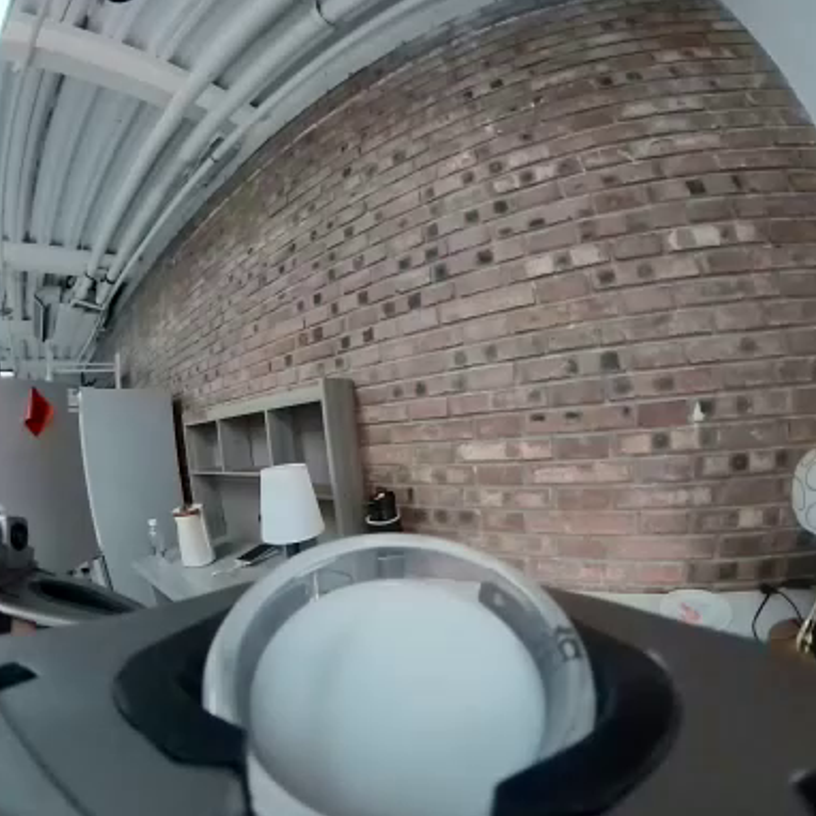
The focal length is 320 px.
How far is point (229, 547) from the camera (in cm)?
124.2
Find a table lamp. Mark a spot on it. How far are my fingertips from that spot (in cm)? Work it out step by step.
Where the fingertips would meet: pixel (364, 579), depth ≈ 10.7 cm
Table lamp: pixel (289, 513), depth ≈ 72.5 cm
Ahead = object depth - fingertip depth = 72.5 - 10.7 = 61.8 cm
Right of the fingertips ≈ -21.5 cm
Down from the fingertips ≈ 14.8 cm
Distance = √(ahead² + right² + down²) = √(61.8² + (-21.5)² + 14.8²) = 67.1 cm
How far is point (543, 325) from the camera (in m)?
0.66
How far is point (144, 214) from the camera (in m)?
1.40
